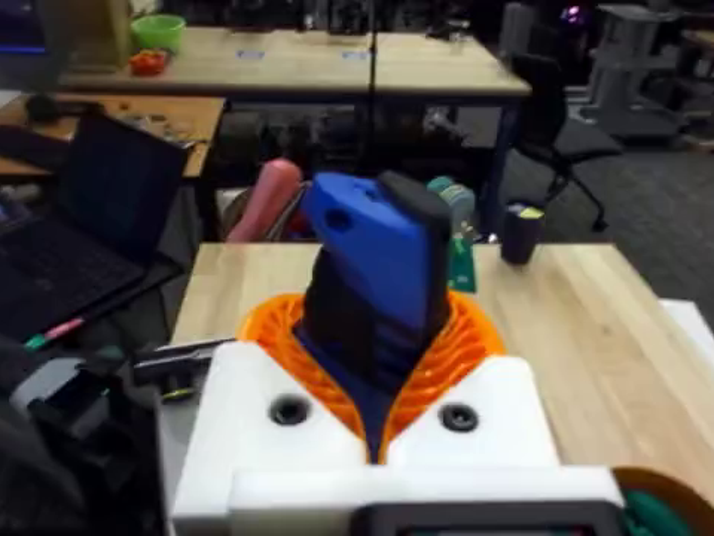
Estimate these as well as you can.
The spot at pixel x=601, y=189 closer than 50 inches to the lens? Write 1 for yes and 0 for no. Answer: 0
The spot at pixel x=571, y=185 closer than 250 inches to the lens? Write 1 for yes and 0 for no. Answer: 1
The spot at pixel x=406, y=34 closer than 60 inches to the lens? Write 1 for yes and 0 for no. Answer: 0
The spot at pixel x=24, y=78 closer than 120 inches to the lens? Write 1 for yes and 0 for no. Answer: 1
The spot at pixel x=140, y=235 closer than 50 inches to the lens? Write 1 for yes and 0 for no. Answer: 1
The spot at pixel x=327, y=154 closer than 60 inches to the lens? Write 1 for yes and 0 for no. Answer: 0
